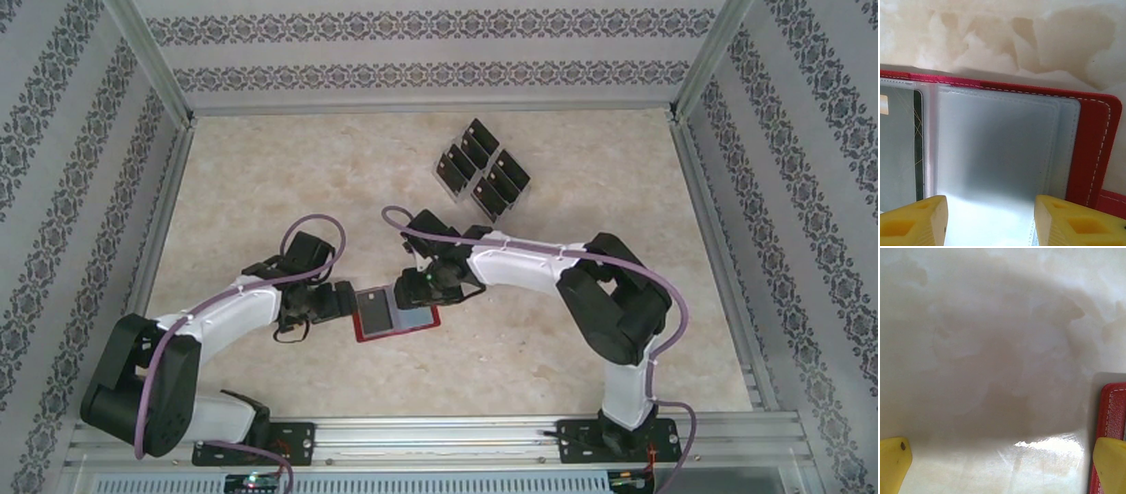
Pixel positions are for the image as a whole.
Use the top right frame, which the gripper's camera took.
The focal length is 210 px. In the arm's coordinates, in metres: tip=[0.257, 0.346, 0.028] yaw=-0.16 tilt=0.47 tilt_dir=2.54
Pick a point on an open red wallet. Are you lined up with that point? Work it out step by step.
Open red wallet: pixel (1091, 146)
Spot straight below the gripper: (1002, 190)
Error right in the picture ~ 0.038 m
Error up in the picture ~ 0.029 m
Picture right, in the arm's axes = (cos(yaw), sin(yaw)) = (cos(-0.16), sin(-0.16)) = (0.987, -0.159)
Picture up, in the arm's axes = (-sin(yaw), cos(yaw)) = (0.159, 0.987)
Move = error right * picture right + error up * picture up = 0.038 * (0.987, -0.159) + 0.029 * (0.159, 0.987) = (0.042, 0.023) m
Goal = tip + move = (0.257, 0.346) + (0.042, 0.023) = (0.299, 0.369) m
Length of the move = sqrt(0.042**2 + 0.023**2) = 0.048 m
Lined up (within 0.02 m)? 0.048 >= 0.02, so no
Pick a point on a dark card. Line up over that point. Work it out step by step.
Dark card: pixel (885, 157)
Spot straight below the gripper: (1002, 190)
Error right in the picture ~ -0.077 m
Error up in the picture ~ 0.008 m
Picture right, in the arm's axes = (cos(yaw), sin(yaw)) = (cos(-0.16), sin(-0.16)) = (0.987, -0.159)
Picture up, in the arm's axes = (-sin(yaw), cos(yaw)) = (0.159, 0.987)
Move = error right * picture right + error up * picture up = -0.077 * (0.987, -0.159) + 0.008 * (0.159, 0.987) = (-0.075, 0.020) m
Goal = tip + move = (0.257, 0.346) + (-0.075, 0.020) = (0.182, 0.366) m
Length of the move = sqrt((-0.075)**2 + 0.020**2) = 0.078 m
Lined up before moving (within 0.02 m)? 0.078 >= 0.02, so no
